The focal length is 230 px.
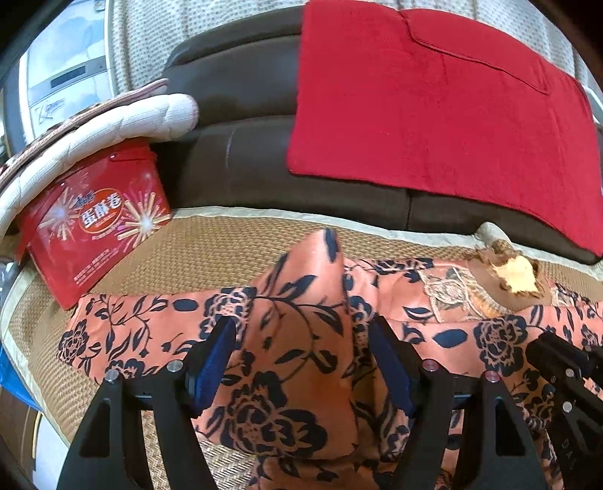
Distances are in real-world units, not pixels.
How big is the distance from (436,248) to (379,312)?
173 mm

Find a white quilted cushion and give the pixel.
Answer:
(113, 124)

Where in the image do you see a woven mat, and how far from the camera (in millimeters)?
(211, 245), 328 millimeters

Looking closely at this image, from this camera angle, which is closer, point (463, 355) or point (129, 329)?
point (463, 355)

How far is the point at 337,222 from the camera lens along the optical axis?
0.376 metres

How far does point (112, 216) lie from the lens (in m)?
0.300

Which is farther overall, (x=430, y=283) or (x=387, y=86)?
(x=387, y=86)

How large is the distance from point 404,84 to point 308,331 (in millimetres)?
441

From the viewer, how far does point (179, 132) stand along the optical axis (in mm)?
363

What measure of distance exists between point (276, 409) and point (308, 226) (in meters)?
0.271

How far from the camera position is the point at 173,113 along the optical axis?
31.8 cm

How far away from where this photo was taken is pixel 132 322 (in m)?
0.211

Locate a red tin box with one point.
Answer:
[94,219]

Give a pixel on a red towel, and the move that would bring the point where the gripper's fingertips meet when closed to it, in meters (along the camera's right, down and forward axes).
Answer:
(433, 106), offset (0.238, -0.308, 0.172)

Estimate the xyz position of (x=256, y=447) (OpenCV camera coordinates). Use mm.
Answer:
(-29, 120, 108)

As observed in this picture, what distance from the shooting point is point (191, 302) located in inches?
8.90

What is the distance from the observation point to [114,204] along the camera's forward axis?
300mm

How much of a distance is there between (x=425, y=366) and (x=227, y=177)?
1.475 feet

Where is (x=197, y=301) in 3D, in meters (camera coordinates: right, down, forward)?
(-0.111, 0.047, 0.227)

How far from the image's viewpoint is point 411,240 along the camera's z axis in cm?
33.6

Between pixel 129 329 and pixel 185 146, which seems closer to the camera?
pixel 129 329
